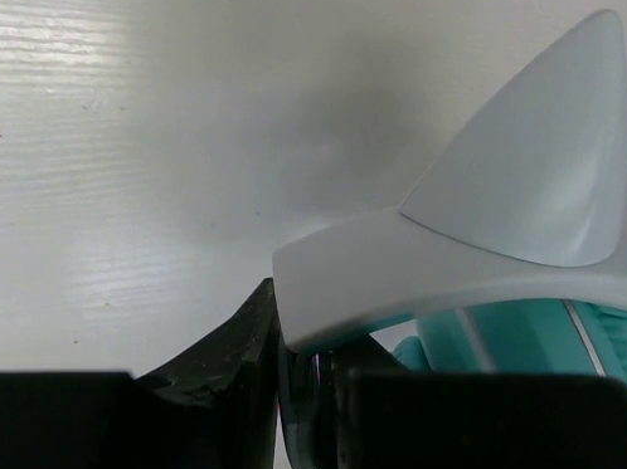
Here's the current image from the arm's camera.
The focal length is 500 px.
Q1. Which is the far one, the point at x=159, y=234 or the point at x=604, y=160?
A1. point at x=159, y=234

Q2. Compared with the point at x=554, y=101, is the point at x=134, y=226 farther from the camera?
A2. Yes.

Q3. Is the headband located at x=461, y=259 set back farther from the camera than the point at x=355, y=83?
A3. No.

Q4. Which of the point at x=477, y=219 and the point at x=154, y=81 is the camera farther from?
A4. point at x=154, y=81

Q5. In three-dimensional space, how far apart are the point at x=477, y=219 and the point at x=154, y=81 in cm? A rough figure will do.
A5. 19

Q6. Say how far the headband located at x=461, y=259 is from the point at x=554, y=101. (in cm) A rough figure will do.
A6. 3

